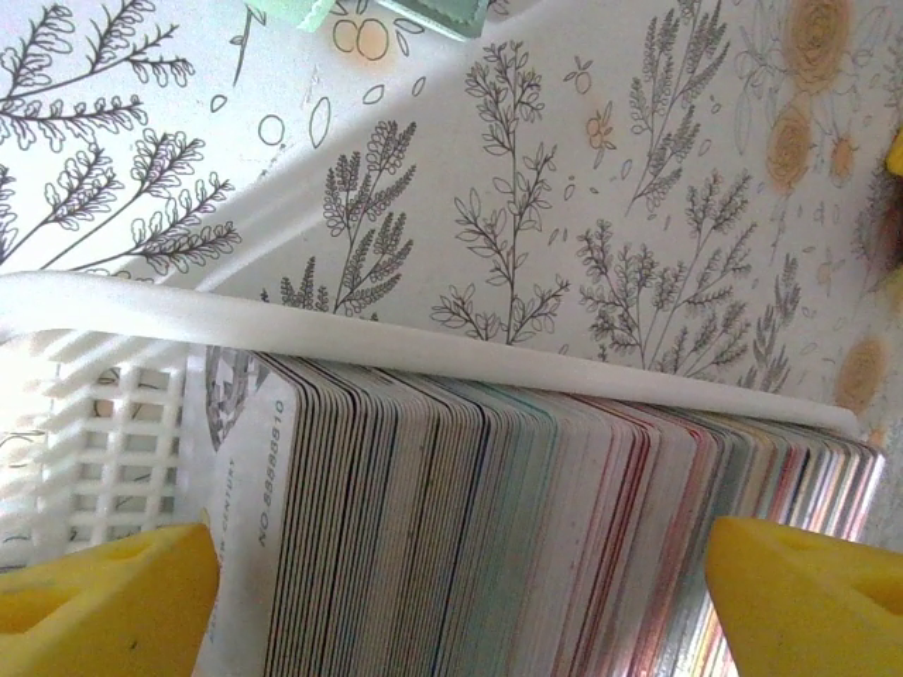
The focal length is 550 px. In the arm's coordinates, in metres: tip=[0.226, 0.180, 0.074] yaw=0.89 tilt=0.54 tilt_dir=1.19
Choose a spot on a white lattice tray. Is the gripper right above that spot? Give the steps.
White lattice tray: pixel (99, 423)
Going straight down, the gripper lands at: (443, 527)
Offset right in the picture ~ -0.052 m
Offset up in the picture ~ 0.010 m
Picture right, in the arm's axes = (cos(yaw), sin(yaw)) = (cos(0.89), sin(0.89)) = (0.629, 0.777)
Picture up, in the arm's axes = (-sin(yaw), cos(yaw)) = (-0.777, 0.629)
Move = offset right * picture right + offset up * picture up = -0.052 * (0.629, 0.777) + 0.010 * (-0.777, 0.629) = (-0.040, -0.034) m
New position = tip + move = (0.226, 0.180) + (-0.040, -0.034) = (0.186, 0.146) m
Distance to move = sqrt((-0.040)**2 + (-0.034)**2) = 0.052 m
Lined up (within 0.02 m)? 0.052 >= 0.02, so no
